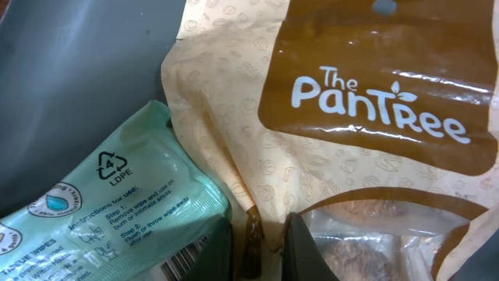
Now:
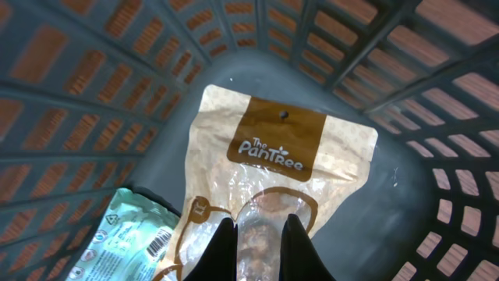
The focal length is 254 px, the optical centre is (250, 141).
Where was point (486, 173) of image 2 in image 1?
out of view
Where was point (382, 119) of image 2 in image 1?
out of view
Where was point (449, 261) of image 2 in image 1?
out of view
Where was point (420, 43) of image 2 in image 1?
out of view
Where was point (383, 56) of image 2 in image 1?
out of view
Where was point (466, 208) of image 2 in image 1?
out of view
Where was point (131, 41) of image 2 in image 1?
out of view
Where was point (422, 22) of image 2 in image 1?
out of view
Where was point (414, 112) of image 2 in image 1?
out of view
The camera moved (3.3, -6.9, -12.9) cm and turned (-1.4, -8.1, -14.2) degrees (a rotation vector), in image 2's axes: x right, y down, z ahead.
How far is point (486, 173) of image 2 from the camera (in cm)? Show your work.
Same point in image 1: out of view, so can't triangulate
Estimated depth ~ 15.1 cm
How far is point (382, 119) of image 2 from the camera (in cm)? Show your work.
Same point in image 1: out of view, so can't triangulate
Estimated depth ~ 19.2 cm
